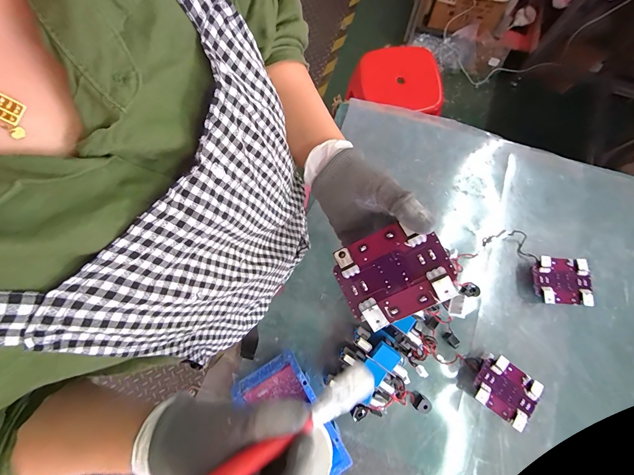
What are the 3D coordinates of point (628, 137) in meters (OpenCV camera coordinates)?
(1.457, -0.468, 1.387)

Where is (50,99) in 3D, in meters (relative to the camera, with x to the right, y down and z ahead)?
(-0.119, -0.062, 0.133)

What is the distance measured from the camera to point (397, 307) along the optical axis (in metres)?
0.272

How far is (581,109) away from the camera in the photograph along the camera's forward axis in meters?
1.461

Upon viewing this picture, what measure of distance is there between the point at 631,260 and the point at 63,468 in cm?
87.3

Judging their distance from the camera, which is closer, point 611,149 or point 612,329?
point 612,329

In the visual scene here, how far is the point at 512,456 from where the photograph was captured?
1.591 ft

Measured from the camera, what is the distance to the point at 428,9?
1.426 m

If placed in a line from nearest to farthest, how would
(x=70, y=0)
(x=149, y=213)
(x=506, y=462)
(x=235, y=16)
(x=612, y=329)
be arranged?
(x=70, y=0) < (x=149, y=213) < (x=235, y=16) < (x=506, y=462) < (x=612, y=329)

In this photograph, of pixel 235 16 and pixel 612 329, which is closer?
pixel 235 16

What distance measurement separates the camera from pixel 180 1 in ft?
0.521

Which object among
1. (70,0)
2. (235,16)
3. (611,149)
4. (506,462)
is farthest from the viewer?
(611,149)

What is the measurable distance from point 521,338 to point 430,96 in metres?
0.836

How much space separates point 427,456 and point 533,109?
181.2cm

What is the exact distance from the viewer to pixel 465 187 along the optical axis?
0.614 m

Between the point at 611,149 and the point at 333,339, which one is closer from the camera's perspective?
the point at 333,339

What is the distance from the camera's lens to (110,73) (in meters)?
0.128

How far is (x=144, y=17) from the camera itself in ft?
0.472

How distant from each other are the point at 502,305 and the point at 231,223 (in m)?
0.540

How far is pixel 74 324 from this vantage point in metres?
0.159

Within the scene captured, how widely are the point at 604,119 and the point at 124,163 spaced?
2024mm

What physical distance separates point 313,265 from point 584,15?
156.1 centimetres

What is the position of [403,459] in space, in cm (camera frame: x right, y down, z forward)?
(13.9, 35.8, 47.8)
